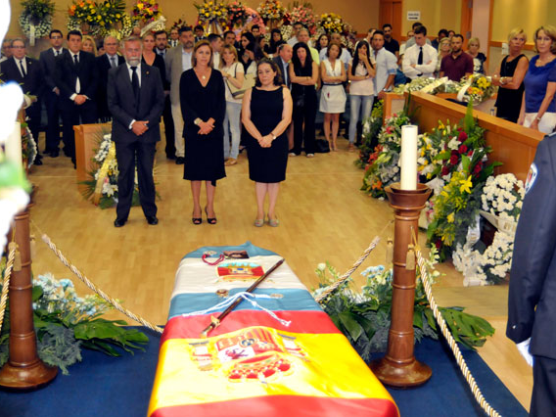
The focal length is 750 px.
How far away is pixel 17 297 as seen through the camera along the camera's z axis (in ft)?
10.6

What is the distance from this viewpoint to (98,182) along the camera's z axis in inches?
291

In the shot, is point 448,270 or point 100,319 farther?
point 448,270

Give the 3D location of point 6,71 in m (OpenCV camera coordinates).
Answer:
(-3.45, -1.73, 9.46)

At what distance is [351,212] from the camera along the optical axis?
720 centimetres

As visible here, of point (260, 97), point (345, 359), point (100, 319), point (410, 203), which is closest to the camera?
point (345, 359)

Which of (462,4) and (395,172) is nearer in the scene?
(395,172)

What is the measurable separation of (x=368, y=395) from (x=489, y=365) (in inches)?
63.3

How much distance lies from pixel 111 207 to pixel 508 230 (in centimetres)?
407

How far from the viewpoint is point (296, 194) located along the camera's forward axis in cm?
802

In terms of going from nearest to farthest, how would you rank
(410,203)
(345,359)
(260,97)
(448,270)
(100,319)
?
(345,359)
(410,203)
(100,319)
(448,270)
(260,97)

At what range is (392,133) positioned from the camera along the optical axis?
7677 millimetres

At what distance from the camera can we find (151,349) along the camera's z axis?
12.5 ft

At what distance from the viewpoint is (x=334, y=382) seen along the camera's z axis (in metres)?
2.33

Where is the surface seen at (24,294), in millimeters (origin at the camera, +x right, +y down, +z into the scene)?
(-1097, 371, 3230)

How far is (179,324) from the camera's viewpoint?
2850 millimetres

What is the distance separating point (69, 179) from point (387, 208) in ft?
12.4

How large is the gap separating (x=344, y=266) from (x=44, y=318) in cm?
239

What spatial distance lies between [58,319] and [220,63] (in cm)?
600

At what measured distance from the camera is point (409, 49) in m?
10.7

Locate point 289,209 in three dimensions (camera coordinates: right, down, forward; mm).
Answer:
(110, 14, 7321)

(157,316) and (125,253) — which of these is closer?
(157,316)

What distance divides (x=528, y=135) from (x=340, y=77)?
18.7 ft
